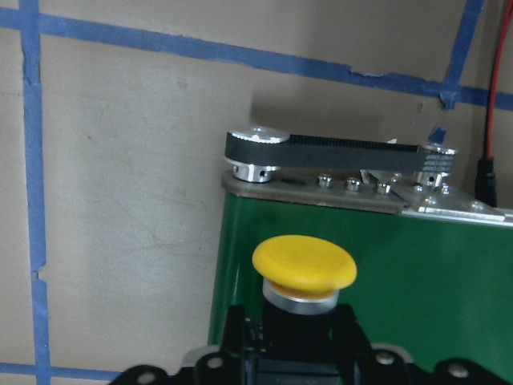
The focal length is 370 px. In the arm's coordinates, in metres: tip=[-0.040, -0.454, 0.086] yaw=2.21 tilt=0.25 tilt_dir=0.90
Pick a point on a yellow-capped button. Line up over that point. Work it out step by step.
Yellow-capped button: pixel (307, 266)
Where the gripper would land: (267, 230)
Gap right in the picture ≈ 0.006 m
Gap up in the picture ≈ 0.037 m (measured parallel to the ground, though from here the point appears below the landing spot)
Picture right, in the arm's axes = (cos(yaw), sin(yaw)) = (cos(2.21), sin(2.21)) = (-0.597, 0.803)
Picture up, in the arm's axes = (-sin(yaw), cos(yaw)) = (-0.803, -0.597)
Move = gap right · picture right + gap up · picture up = 0.006 · (-0.597, 0.803) + 0.037 · (-0.803, -0.597) = (-0.033, -0.017) m
Goal = tip + move = (-0.040, -0.454) + (-0.033, -0.017) = (-0.073, -0.471) m
Length of the move = √((-0.033)² + (-0.017)²) = 0.037 m
Already lined up (within 0.02 m)? 0.037 ≥ 0.02, so no
